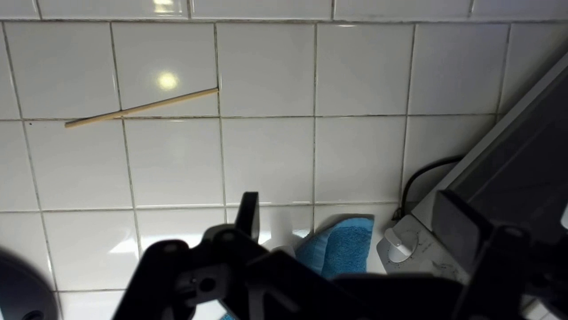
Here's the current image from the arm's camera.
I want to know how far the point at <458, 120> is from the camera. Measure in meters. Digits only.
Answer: 0.399
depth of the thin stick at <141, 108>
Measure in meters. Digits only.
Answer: 0.375
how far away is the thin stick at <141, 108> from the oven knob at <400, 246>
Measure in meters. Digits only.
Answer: 0.326
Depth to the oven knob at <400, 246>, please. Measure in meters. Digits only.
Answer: 0.344
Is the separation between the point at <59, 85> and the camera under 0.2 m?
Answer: No.
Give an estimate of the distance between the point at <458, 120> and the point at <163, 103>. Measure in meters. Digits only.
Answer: 0.353
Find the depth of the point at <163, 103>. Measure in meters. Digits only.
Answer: 0.375
